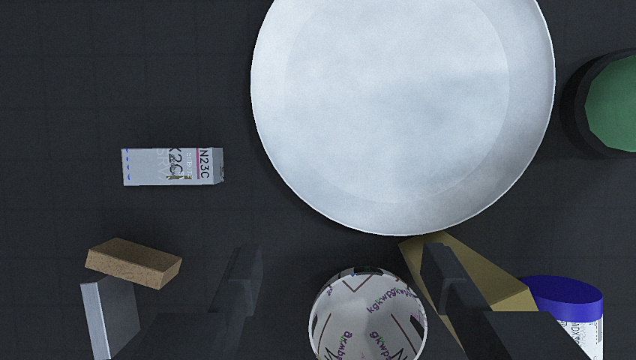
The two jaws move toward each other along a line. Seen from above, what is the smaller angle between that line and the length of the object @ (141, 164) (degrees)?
0 degrees.
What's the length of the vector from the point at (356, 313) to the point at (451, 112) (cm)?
19.8 cm.
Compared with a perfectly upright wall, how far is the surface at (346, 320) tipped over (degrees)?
90 degrees.
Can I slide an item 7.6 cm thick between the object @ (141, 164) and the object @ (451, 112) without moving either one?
Nope.
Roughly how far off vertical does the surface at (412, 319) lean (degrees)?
17 degrees.
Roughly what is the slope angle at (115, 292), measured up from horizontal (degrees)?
90 degrees.
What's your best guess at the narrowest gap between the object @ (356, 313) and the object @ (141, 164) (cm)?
12.1 cm.
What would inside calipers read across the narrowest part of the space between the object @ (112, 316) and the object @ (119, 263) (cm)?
0.4 cm.
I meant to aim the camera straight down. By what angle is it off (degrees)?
5 degrees.
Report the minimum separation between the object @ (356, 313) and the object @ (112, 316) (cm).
16.1 cm.
